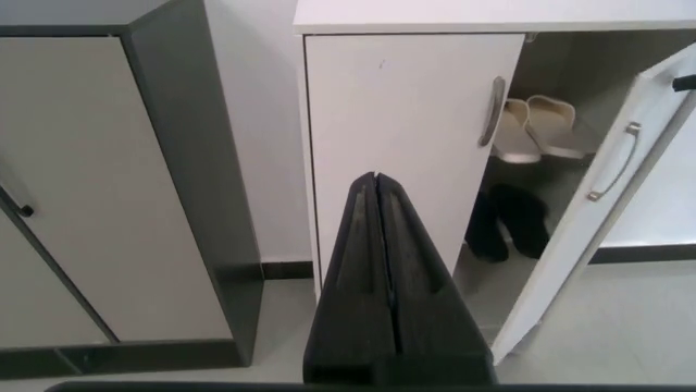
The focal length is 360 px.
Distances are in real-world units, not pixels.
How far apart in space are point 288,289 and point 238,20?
67.2 cm

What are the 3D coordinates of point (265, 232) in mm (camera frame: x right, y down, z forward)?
(-207, 80, 904)

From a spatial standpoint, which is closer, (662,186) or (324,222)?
(324,222)

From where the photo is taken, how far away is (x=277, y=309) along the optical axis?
3.065 ft

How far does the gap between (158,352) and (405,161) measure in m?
0.708

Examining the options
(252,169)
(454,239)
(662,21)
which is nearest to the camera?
(662,21)

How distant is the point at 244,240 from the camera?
0.805 m

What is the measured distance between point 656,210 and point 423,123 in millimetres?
887

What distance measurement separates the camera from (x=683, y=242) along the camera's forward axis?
101.7 cm

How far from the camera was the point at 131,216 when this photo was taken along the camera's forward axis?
515 millimetres

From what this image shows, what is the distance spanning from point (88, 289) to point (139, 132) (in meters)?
0.354

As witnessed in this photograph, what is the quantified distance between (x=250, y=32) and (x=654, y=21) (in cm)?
56.4

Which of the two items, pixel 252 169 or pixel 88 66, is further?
pixel 252 169

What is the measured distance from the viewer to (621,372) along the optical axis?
2.648ft

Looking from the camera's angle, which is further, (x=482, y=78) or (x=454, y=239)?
(x=454, y=239)

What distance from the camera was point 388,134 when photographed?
0.453 meters

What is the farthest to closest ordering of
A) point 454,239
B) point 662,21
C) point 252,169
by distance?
1. point 252,169
2. point 454,239
3. point 662,21

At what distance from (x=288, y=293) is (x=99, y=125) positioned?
0.660 meters

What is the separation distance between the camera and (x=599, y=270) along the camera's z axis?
3.259ft

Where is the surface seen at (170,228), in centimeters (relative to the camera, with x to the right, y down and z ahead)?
(-26.9, 4.1, 53.4)

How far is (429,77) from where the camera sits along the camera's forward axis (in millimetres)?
410

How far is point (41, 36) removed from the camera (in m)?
0.364

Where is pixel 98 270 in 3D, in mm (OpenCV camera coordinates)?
(-415, 116, 583)
